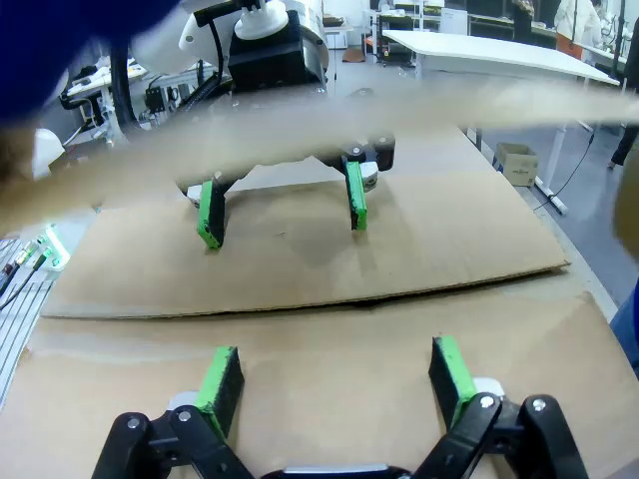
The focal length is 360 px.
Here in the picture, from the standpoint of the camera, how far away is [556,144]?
5.896 feet

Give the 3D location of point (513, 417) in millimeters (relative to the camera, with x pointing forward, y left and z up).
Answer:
(90, -59, -51)

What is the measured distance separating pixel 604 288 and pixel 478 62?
119.5 centimetres

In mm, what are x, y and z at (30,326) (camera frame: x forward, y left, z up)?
(468, 502, -135)

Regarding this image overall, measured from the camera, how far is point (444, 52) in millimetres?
1159

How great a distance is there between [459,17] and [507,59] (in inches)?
141.34

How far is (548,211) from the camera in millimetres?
1818

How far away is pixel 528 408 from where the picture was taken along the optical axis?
0.086m

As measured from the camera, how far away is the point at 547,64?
1.206m

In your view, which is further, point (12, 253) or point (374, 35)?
point (374, 35)

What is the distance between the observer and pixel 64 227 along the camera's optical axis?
21.43 inches

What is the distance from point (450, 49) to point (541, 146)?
170.9 centimetres

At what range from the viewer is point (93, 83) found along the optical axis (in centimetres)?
164.9

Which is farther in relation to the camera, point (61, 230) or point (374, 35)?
point (374, 35)

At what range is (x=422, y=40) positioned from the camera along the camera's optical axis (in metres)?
1.348

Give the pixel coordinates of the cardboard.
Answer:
[300,260]

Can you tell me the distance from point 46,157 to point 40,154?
0.050 ft
